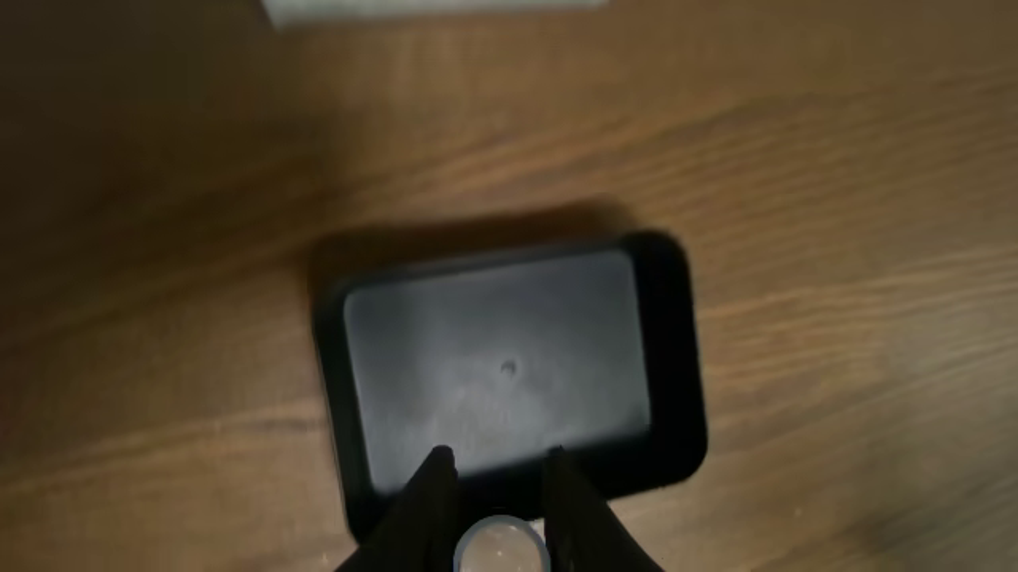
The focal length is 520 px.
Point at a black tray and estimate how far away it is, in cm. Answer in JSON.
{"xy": [511, 355], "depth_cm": 28.3}
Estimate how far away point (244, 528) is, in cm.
25.7
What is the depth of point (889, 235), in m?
0.342
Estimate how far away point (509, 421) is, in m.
0.284
